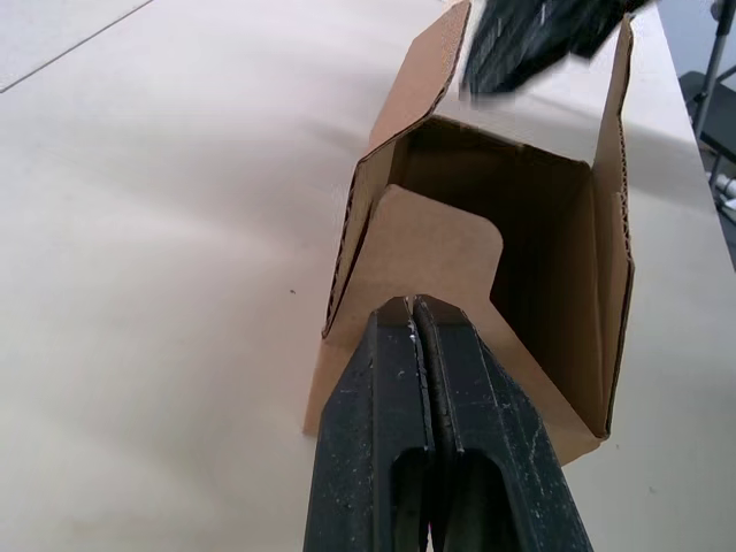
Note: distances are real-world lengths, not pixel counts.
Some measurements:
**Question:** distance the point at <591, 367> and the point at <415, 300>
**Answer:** 42mm

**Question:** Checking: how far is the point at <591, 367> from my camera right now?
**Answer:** 99mm

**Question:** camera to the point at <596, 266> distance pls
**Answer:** 110mm

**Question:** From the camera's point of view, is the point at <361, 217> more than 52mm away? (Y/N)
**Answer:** Y

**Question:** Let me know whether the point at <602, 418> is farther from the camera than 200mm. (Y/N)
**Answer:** N

